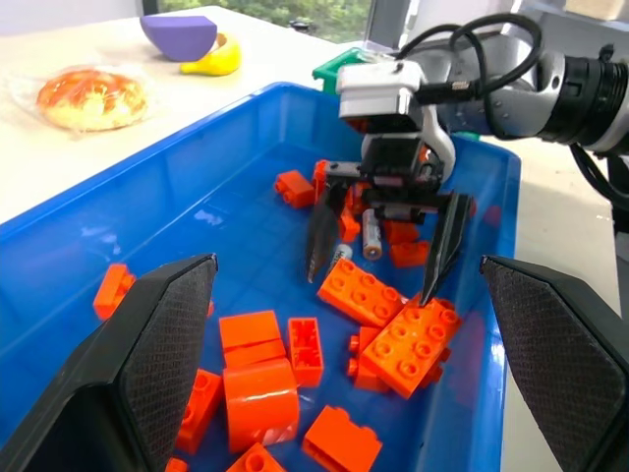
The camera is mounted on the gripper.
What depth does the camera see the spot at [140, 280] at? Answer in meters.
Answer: The spot at [140, 280] sits about 0.077 m away.
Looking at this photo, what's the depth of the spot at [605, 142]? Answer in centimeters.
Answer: Around 26.5 cm.
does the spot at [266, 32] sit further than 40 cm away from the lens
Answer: Yep
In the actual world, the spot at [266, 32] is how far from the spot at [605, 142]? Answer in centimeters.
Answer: Roughly 64.7 cm in a straight line.
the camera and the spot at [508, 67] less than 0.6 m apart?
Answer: Yep
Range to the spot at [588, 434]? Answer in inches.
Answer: The depth is 2.5 in.
